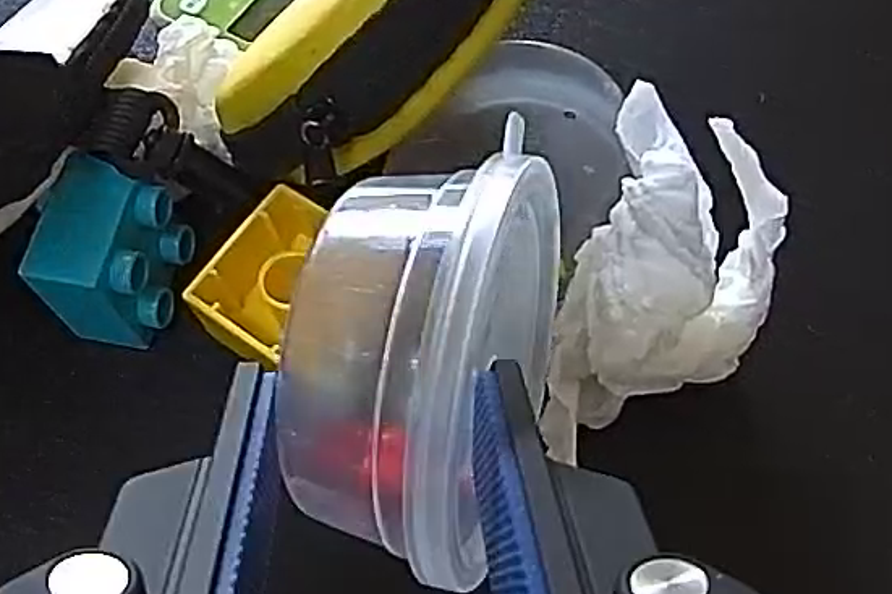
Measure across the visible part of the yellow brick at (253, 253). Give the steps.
Actual size ≈ 3.4 cm
Opposite edges: (223, 343), (276, 188)
Size in the image = √((276 - 223)² + (343 - 188)²) = 164 px
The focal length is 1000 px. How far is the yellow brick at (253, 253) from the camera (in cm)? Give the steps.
Depth = focal length · actual size / size in the image = 1000 · 3.4 / 164 = 20.7 cm
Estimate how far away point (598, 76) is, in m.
0.204
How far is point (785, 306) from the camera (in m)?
0.194
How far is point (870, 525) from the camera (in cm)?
16.4
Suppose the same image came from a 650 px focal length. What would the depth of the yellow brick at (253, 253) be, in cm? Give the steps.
Depth = focal length · actual size / size in the image = 650 · 3.4 / 164 = 13.5 cm
